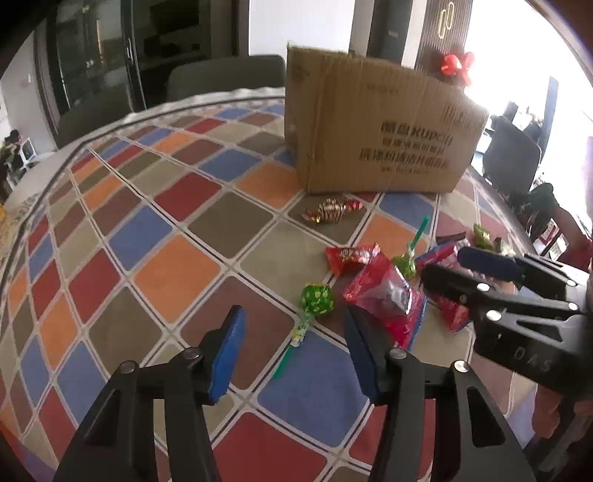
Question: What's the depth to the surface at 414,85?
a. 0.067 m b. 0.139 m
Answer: b.

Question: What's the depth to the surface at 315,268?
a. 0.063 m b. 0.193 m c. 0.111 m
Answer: b.

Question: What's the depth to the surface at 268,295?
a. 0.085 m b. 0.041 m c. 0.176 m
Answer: c.

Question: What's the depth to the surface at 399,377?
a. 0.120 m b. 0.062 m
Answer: b.

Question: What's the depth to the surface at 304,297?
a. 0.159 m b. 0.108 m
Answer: a.

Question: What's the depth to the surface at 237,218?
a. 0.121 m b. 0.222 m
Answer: b.

